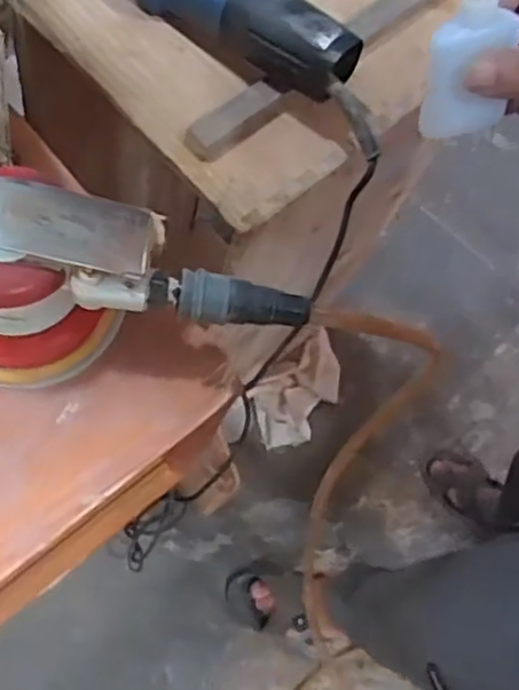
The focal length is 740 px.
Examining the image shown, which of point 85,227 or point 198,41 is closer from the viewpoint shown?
point 85,227

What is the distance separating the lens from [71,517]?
372mm

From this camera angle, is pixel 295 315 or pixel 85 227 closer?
pixel 85 227

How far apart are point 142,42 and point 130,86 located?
50 mm

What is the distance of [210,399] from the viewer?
1.334ft

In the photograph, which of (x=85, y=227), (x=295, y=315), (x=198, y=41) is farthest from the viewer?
(x=198, y=41)

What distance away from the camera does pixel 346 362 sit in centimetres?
145.8

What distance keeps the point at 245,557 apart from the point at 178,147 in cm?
88.2

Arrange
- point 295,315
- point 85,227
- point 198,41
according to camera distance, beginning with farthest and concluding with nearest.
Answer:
point 198,41 > point 295,315 > point 85,227

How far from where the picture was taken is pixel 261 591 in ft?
4.129

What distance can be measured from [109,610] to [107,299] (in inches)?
38.87

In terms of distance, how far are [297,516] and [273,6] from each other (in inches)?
38.01

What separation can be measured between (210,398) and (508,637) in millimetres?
335

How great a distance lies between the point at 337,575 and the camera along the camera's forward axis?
50.69 inches

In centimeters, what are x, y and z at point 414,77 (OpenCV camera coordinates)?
(12.9, -23.5, 66.1)

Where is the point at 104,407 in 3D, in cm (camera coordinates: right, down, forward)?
(-8.6, 3.4, 39.5)

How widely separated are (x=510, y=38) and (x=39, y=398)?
296 millimetres

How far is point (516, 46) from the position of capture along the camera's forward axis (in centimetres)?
37.4

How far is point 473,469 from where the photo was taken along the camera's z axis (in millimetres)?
1373

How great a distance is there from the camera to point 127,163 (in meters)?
1.119

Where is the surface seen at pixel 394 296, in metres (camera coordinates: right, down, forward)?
(0.265, -0.104, 1.584)

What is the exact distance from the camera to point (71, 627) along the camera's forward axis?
3.870 ft
